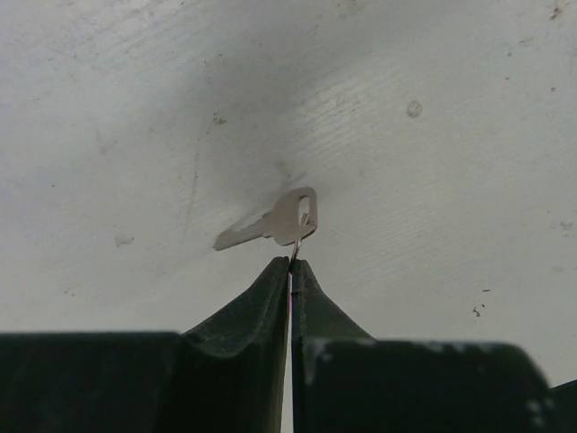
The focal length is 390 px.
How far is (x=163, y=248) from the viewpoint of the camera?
18.1cm

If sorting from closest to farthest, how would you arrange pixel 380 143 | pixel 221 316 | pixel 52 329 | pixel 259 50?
pixel 221 316 < pixel 259 50 < pixel 380 143 < pixel 52 329

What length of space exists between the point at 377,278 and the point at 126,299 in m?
0.126

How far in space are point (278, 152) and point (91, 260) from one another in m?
0.100

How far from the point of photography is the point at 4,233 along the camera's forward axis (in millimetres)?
171

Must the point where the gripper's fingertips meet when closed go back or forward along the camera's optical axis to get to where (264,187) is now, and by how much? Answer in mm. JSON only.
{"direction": "forward", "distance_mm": 19}

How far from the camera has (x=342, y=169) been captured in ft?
0.547

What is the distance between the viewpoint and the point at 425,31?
5.54 inches

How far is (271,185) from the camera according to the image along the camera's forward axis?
0.169m

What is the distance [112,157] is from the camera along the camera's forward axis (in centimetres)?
15.7

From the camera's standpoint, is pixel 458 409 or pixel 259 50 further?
pixel 259 50

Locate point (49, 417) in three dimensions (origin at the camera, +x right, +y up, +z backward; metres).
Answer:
(-0.018, -0.015, -0.030)

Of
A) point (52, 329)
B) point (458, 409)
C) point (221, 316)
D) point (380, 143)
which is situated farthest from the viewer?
point (52, 329)

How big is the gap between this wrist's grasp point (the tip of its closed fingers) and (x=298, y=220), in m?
0.034

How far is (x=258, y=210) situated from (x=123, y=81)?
2.84 inches

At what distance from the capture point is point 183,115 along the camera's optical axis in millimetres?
150

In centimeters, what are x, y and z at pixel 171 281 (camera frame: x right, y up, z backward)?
(-5.6, -3.2, -19.1)

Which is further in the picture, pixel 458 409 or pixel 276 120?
pixel 276 120

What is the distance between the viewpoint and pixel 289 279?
127mm

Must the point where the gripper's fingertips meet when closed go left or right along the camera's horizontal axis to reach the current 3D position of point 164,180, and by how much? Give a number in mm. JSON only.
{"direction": "left", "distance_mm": 52}

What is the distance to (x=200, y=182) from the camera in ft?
0.543

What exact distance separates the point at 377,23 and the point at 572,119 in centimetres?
9.8

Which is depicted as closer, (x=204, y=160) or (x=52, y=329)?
(x=204, y=160)

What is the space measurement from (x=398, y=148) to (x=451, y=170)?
1.12 inches

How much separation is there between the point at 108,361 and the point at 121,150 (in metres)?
0.138

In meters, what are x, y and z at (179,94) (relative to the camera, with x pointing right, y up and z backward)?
(-0.040, 0.045, -0.146)

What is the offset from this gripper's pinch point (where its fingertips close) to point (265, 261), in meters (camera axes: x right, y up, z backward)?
(-0.012, -0.003, -0.040)
